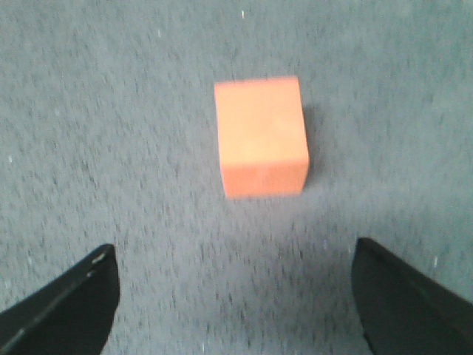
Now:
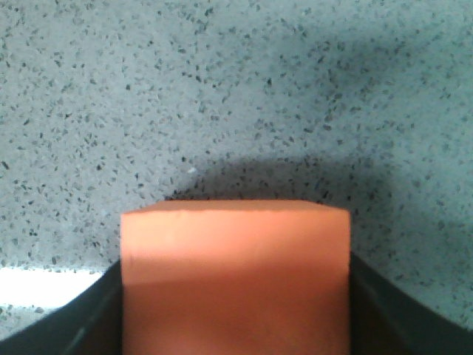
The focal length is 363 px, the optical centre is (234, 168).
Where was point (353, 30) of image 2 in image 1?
[304, 57]
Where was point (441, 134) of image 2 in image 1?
[354, 94]
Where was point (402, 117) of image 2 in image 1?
[333, 89]
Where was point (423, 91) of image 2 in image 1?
[342, 78]
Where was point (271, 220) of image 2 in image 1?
[265, 83]
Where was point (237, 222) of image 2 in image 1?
[253, 85]
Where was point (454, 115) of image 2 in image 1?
[358, 86]
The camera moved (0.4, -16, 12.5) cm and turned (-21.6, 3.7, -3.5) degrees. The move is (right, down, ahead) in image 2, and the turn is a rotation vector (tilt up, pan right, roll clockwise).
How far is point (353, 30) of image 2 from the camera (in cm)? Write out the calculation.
In image 1: (304, 57)
Lens distortion: small
Without the rotation = (304, 57) rotated by (21.6, -3.7, 3.5) degrees = (305, -114)
Shift in y = -114 - 30 = -144 px
Pixels from centre = -114 - 168 = -282 px
Depth = (focal length · move down - pixels from centre · move ahead) / shift = (363 · (-16) - (-282) · 12.5) / (-144) = (-5808 - (-3525)) / (-144) = -2283 / (-144) = 15.9 cm
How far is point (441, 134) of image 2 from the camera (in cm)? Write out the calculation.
In image 1: (354, 94)
Lens distortion: small
Without the rotation = (354, 94) rotated by (21.6, -3.7, 3.5) degrees = (355, -57)
Shift in y = -57 - 134 = -191 px
Pixels from centre = -57 - 168 = -225 px
Depth = (focal length · move down - pixels from centre · move ahead) / shift = (363 · (-16) - (-225) · 12.5) / (-191) = (-5808 - (-2812.5)) / (-191) = -2995.5 / (-191) = 15.7 cm
